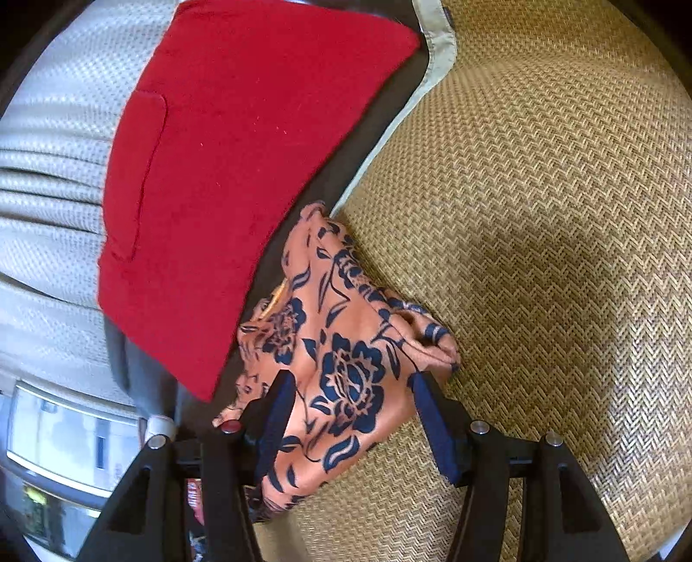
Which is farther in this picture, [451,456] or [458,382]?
[458,382]

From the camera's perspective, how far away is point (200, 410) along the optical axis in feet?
2.249

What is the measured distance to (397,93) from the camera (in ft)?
0.954

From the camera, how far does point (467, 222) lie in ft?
0.499

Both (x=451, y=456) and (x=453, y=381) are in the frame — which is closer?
(x=451, y=456)

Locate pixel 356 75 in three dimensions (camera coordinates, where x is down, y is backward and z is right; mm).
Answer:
(-313, -279, 11)

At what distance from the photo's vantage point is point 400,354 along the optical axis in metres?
0.145

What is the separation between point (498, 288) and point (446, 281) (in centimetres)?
3.6

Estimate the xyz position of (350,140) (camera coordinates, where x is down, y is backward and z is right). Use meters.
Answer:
(-0.228, -0.339, 0.003)

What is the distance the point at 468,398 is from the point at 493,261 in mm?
77

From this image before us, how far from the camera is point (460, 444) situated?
6.6 cm

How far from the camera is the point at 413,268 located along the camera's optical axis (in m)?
0.181

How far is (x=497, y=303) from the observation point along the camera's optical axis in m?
0.126

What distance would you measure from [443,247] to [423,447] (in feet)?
0.416

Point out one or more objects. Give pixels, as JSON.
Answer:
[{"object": "open mat", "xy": [540, 215]}, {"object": "cushion", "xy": [225, 164]}]

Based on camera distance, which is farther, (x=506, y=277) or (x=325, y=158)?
(x=325, y=158)

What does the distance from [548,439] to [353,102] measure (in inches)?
16.10

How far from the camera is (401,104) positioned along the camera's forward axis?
0.989ft
